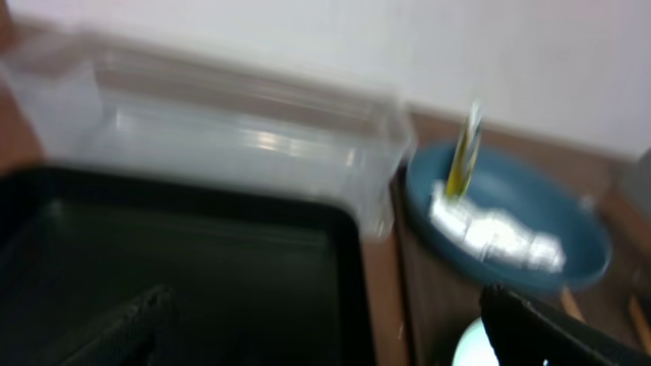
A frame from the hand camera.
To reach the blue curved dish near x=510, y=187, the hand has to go right.
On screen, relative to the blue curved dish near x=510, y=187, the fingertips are lower.
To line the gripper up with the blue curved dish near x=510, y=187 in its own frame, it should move 0.222 metres right and 0.108 metres down.
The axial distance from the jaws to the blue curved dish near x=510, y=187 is 0.287 metres.
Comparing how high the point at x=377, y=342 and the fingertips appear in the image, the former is lower.
